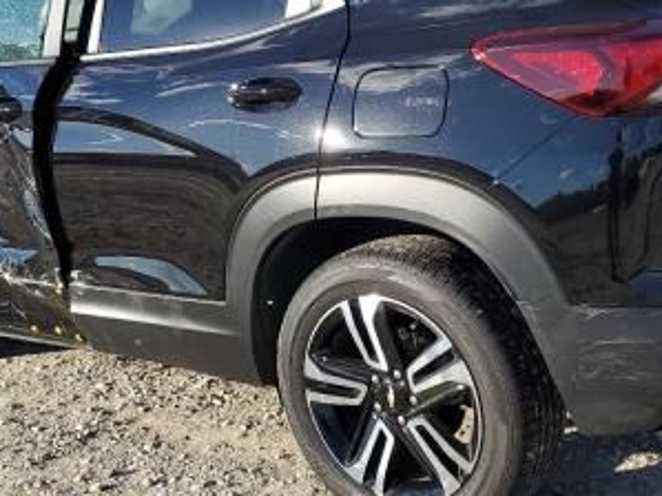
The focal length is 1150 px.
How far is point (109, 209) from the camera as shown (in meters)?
3.61

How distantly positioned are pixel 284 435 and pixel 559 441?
3.87ft

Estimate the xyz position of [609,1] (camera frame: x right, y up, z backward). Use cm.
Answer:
(67, 60, -274)

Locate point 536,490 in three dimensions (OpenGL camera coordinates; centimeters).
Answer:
(56, -66, -311)

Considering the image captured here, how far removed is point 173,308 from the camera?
356 cm

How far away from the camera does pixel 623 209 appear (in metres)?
2.65

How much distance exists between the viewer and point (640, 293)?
8.92 ft

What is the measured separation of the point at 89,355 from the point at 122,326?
1.18 metres

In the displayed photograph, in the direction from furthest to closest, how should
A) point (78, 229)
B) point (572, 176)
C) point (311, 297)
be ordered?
1. point (78, 229)
2. point (311, 297)
3. point (572, 176)

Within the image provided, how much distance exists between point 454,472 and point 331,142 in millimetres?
944

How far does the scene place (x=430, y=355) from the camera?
303 centimetres

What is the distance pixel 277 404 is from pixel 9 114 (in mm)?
1385

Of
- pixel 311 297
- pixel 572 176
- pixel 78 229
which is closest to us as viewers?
pixel 572 176

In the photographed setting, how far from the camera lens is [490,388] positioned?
290 cm

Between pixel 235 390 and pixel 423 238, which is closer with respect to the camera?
pixel 423 238

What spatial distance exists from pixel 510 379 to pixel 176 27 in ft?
4.87

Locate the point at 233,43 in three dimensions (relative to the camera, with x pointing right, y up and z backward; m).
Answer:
(-0.28, 0.59, -3.29)

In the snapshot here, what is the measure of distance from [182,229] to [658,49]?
1.51m

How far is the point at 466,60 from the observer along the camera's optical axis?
111 inches

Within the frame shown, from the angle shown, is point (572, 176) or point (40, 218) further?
point (40, 218)

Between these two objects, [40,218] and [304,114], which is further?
[40,218]

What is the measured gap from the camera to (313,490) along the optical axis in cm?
355

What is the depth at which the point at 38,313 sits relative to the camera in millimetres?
4011
